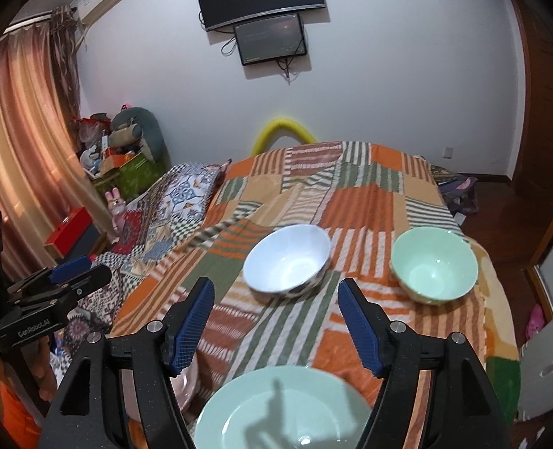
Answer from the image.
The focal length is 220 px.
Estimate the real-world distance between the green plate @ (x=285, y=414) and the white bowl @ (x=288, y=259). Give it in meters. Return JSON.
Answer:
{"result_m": 0.256}
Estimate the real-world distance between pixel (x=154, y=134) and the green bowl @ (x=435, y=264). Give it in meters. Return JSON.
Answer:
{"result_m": 1.705}
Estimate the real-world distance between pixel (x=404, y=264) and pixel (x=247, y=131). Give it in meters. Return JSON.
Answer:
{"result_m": 1.386}
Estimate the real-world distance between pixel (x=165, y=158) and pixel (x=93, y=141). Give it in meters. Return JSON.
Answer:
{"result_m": 0.683}
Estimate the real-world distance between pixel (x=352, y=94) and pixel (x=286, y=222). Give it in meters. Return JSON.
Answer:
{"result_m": 1.152}
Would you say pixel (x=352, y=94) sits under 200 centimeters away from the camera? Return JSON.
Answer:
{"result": true}
